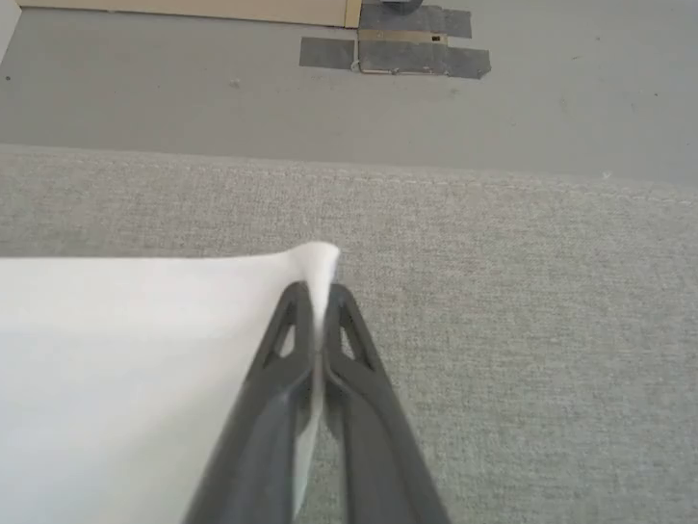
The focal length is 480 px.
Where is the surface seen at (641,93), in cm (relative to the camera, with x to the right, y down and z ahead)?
(38.4, -22.1, 65.5)

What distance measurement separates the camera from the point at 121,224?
0.159 metres

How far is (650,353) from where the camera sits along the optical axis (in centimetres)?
15.2

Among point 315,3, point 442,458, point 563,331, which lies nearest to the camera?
point 442,458

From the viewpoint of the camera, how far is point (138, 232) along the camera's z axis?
15.8cm

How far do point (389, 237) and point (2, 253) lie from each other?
0.132 meters

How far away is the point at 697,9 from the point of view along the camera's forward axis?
2.370ft

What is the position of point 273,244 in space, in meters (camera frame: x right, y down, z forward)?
(-0.025, -0.006, 0.156)

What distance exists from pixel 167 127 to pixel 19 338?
491mm

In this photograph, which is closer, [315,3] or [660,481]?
[660,481]

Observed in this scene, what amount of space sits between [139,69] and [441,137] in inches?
15.93

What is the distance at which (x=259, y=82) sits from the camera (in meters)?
0.609

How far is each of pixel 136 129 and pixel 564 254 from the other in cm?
55.1

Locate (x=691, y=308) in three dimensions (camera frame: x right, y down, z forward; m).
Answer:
(0.109, 0.015, 0.162)

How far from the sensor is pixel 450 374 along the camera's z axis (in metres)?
0.140

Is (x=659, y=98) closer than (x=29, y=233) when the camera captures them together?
No

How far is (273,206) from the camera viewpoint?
0.541 feet

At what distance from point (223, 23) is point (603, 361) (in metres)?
0.655

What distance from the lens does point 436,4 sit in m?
0.677

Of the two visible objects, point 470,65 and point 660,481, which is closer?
point 660,481

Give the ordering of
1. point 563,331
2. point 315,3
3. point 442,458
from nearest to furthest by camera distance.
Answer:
point 442,458
point 563,331
point 315,3

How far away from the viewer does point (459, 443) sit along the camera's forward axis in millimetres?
132

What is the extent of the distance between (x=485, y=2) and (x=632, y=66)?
0.216 m
